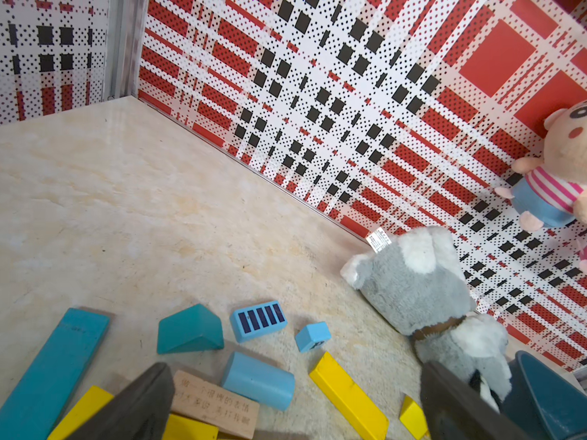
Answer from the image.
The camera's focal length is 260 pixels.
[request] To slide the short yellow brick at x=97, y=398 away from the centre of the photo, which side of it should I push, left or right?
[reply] right
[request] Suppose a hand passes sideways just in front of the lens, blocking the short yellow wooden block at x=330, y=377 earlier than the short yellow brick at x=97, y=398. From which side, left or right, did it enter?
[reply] right
